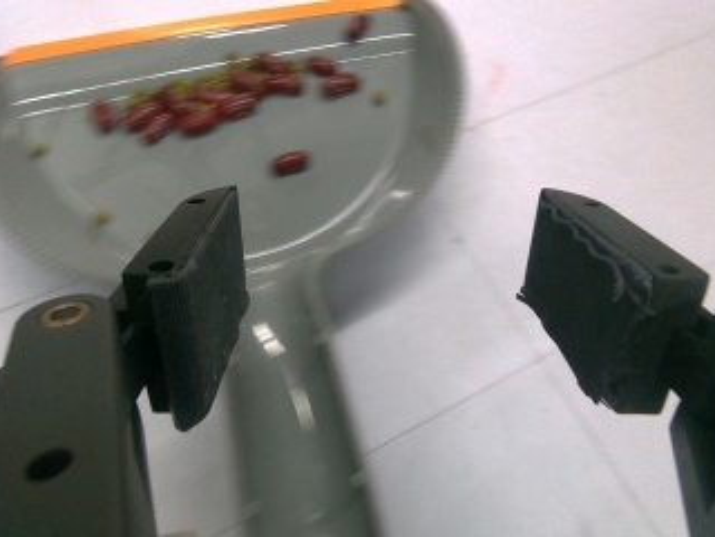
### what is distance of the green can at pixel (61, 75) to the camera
Not visible.

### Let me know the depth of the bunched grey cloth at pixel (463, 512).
Can't see any bunched grey cloth.

